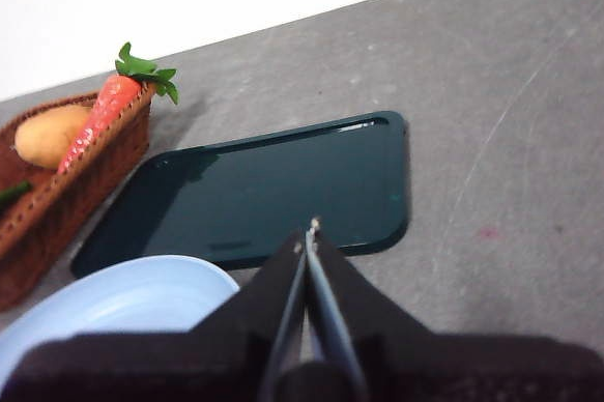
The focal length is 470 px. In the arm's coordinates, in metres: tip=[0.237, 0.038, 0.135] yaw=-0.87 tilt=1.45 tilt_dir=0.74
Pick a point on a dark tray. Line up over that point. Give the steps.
Dark tray: at (268, 190)
Where the gripper would land: below the picture
Offset right in the picture ≈ -0.065 m
Offset up in the picture ≈ 0.224 m
Picture right, in the arm's axes = (cos(yaw), sin(yaw)) = (cos(-0.87), sin(-0.87)) = (0.645, -0.764)
Picture up, in the arm's axes = (-sin(yaw), cos(yaw)) = (0.764, 0.645)
Move = offset right × picture right + offset up × picture up = -0.065 × (0.645, -0.764) + 0.224 × (0.764, 0.645) = (0.129, 0.194) m
Goal = tip + move = (0.237, 0.038) + (0.129, 0.194) = (0.366, 0.232) m
Distance to move = √(0.129² + 0.194²) = 0.233 m
Already lined up (within 0.02 m)? 0.233 ≥ 0.02, so no
